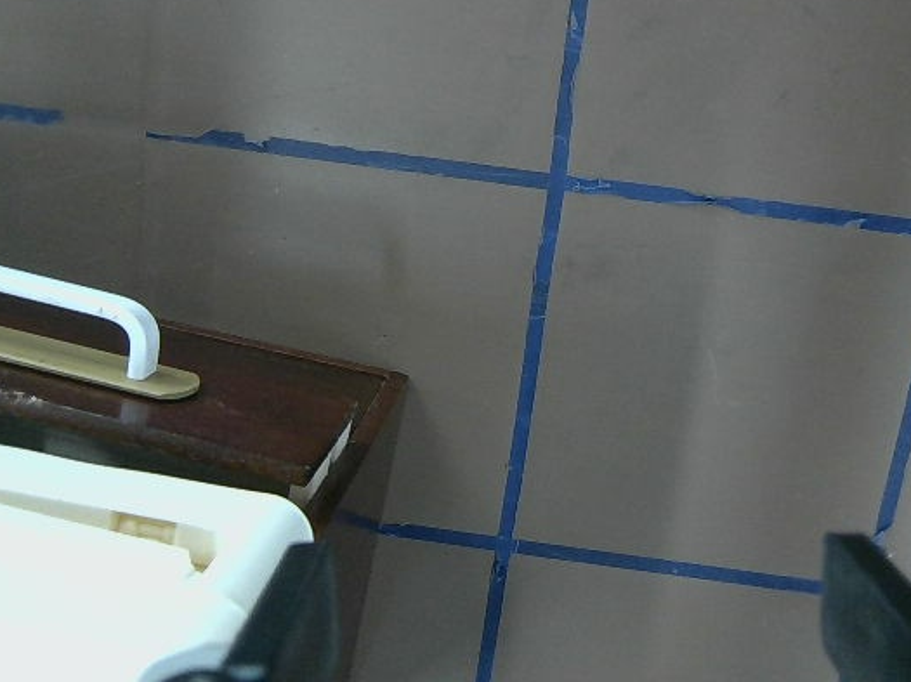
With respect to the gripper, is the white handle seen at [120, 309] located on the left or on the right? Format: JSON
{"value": "left"}
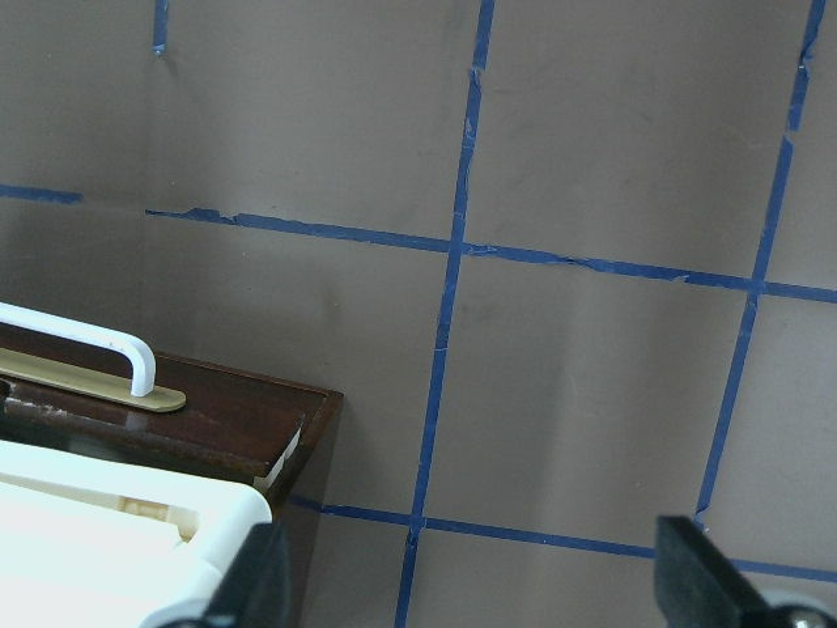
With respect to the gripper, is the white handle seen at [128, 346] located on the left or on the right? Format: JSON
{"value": "left"}
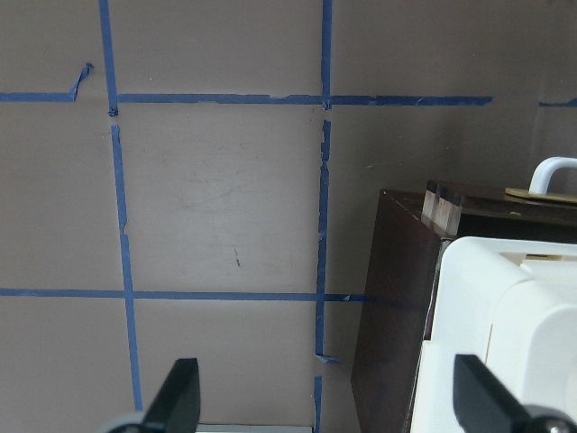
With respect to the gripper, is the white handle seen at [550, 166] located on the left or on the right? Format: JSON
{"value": "right"}
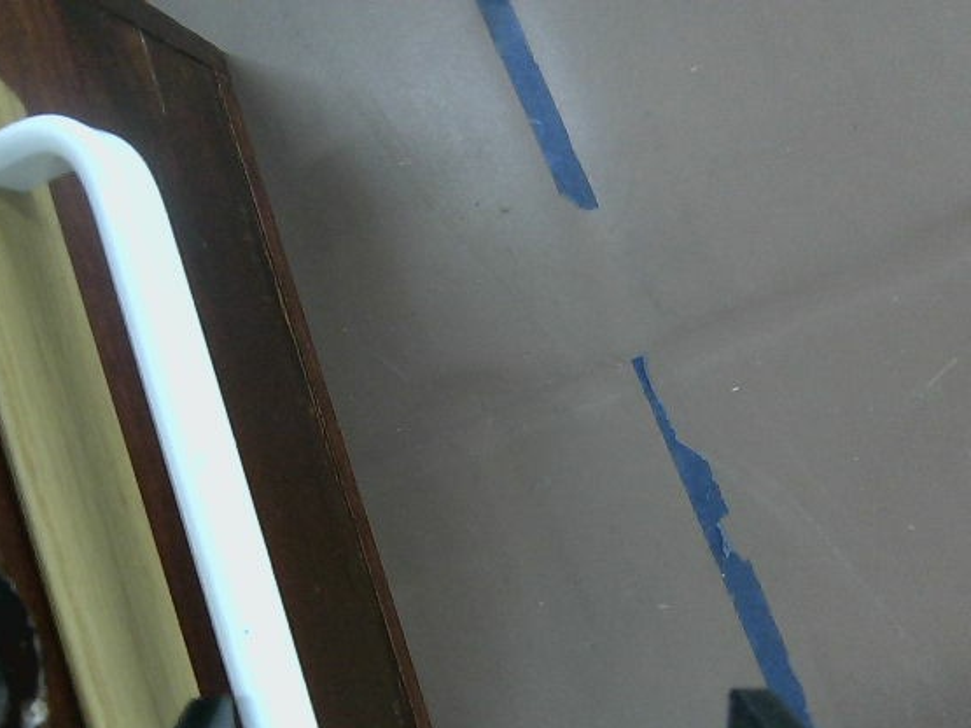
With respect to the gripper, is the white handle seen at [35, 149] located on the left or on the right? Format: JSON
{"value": "left"}
